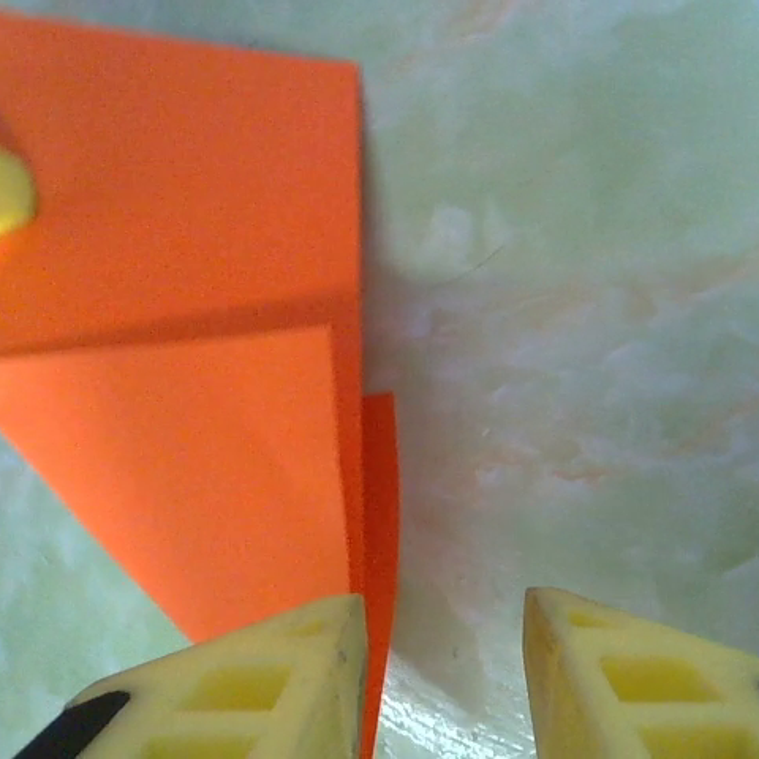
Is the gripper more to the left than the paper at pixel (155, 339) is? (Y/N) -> N
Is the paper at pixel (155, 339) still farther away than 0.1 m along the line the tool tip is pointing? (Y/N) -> N
